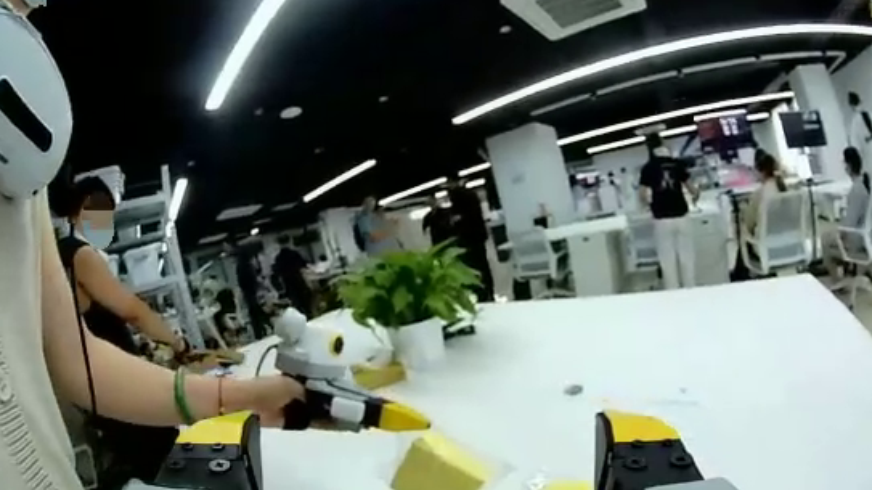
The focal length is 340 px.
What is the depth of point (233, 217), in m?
5.19
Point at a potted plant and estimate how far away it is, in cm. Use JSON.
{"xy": [415, 291], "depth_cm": 83.8}
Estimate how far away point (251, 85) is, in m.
2.39
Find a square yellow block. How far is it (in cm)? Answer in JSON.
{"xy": [440, 474], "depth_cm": 29.4}
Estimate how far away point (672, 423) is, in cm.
36.5
